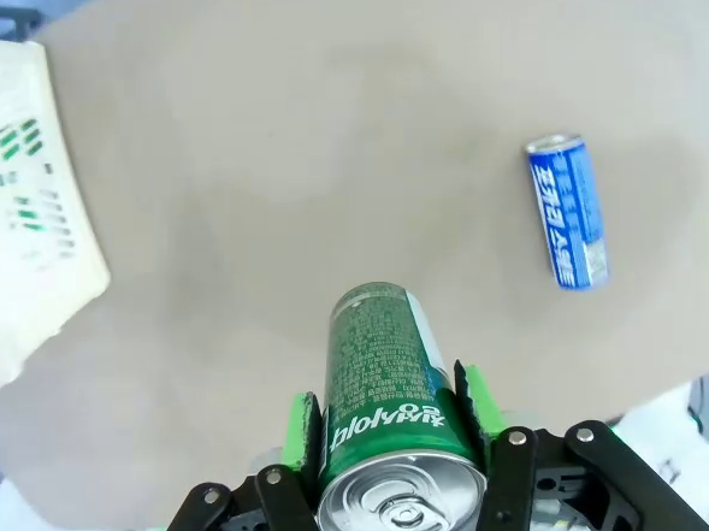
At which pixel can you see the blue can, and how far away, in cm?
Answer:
(566, 211), 32.7 centimetres
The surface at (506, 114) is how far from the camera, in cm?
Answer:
Somewhere near 34.4 centimetres.
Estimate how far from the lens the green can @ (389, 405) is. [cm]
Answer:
The camera is 12.7 centimetres from the green can @ (389, 405).
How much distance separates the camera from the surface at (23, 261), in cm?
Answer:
Depth: 25.5 centimetres.
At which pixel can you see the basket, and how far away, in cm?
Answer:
(34, 241), 27.3 centimetres
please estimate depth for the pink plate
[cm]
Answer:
There isn't a pink plate in this view.
